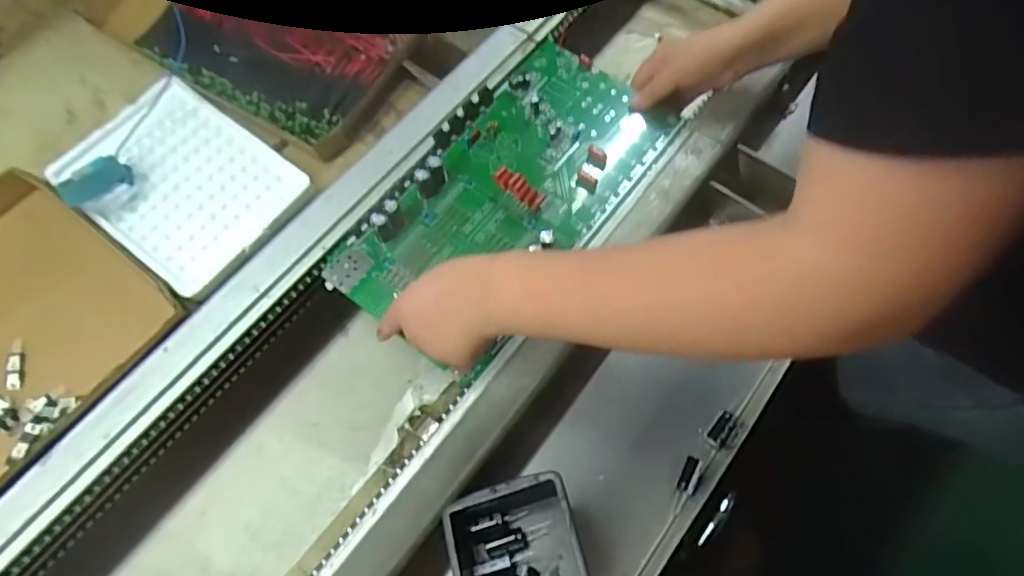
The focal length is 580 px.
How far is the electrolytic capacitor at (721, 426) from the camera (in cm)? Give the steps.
Opposite edges: (733, 412), (712, 443)
True size ≈ 3.4 cm
Size in pixels = √((733 - 712)² + (443 - 412)²) = 37 px
Depth = focal length × true size / size in pixels = 580 × 3.4 / 37 = 53.3 cm
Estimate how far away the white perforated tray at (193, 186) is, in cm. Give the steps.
Opposite edges: (110, 119), (257, 247)
True size ≈ 18.7 cm
Size in pixels = √((257 - 110)² + (247 - 119)²) = 195 px
Depth = focal length × true size / size in pixels = 580 × 18.7 / 195 = 55.6 cm
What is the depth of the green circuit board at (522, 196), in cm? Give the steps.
Opposite edges: (597, 69), (378, 319)
True size ≈ 32.2 cm
Size in pixels = √((597 - 378)² + (319 - 69)²) = 332 px
Depth = focal length × true size / size in pixels = 580 × 32.2 / 332 = 56.3 cm
